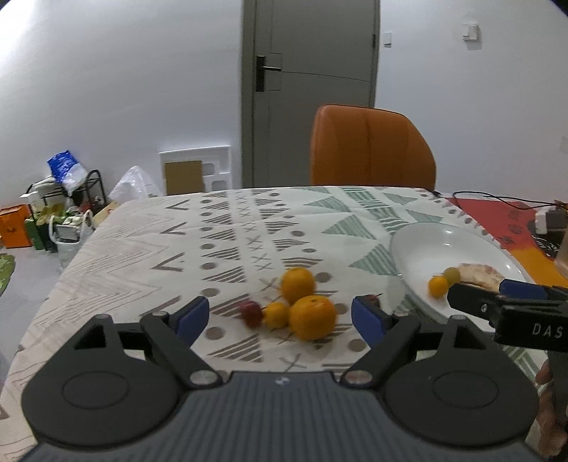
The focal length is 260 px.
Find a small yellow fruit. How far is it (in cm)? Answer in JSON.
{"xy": [276, 314], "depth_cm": 23.1}
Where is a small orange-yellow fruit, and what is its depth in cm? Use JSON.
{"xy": [438, 286], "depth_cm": 25.6}
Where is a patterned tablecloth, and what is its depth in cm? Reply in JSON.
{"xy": [149, 248], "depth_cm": 33.1}
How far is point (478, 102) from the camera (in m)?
0.76
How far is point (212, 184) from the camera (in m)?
1.66
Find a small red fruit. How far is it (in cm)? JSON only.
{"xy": [250, 312], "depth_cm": 23.2}
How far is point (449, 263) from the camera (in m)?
0.32
